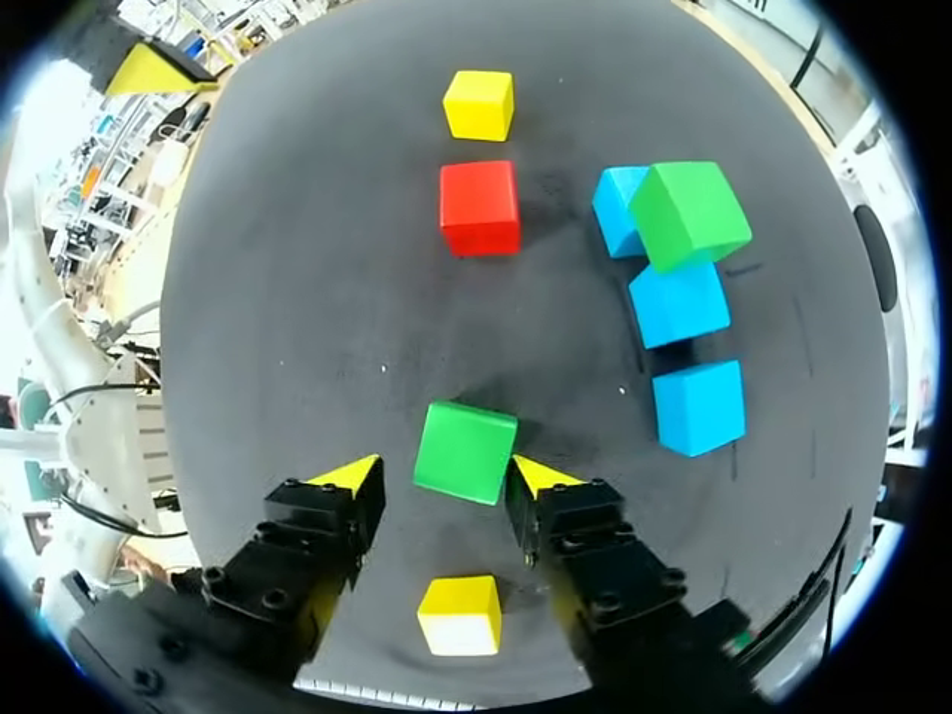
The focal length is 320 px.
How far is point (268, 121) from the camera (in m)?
0.189
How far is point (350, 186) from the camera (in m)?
0.156
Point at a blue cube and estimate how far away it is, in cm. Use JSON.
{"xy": [699, 400], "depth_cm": 8.4}
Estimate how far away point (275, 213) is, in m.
0.166
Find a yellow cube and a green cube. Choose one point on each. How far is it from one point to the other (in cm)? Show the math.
Yellow cube: at (481, 97), depth ≈ 11.6 cm
Green cube: at (467, 442), depth ≈ 9.9 cm
Difference across the image ≈ 15.1 cm
Depth difference = 11.6 - 9.9 = 1.7 cm
Straight-line distance = √(difference across the image² + depth difference²) = √(15.1² + 1.7²) = 15.2 cm
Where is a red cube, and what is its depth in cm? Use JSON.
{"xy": [478, 192], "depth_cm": 11.0}
